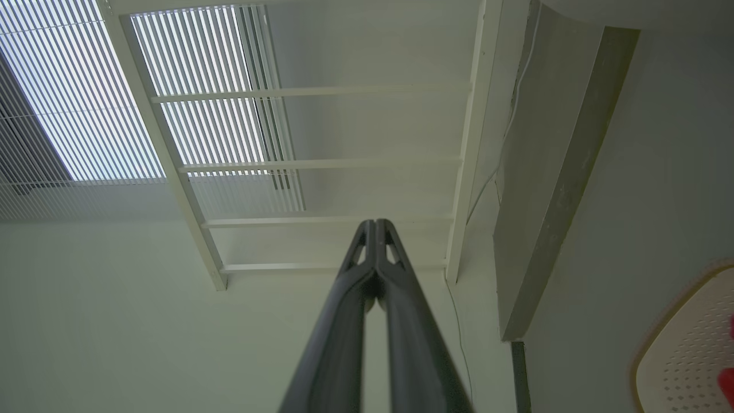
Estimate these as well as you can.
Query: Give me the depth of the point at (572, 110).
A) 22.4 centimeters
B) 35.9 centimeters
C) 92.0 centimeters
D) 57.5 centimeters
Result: D
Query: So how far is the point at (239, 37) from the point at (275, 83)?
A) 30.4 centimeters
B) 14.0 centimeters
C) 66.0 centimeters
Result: B
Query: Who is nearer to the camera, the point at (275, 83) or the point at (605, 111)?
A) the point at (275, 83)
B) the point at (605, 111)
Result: B
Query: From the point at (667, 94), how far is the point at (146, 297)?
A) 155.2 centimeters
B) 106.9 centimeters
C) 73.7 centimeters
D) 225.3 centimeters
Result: A
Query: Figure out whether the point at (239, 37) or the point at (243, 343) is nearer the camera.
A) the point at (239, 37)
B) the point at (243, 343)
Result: A
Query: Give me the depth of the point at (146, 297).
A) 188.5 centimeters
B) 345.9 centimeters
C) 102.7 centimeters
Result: C
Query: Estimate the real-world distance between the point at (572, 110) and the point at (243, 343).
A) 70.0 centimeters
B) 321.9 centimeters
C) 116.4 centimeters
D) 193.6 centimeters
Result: C
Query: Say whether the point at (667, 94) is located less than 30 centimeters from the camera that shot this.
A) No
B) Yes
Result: A
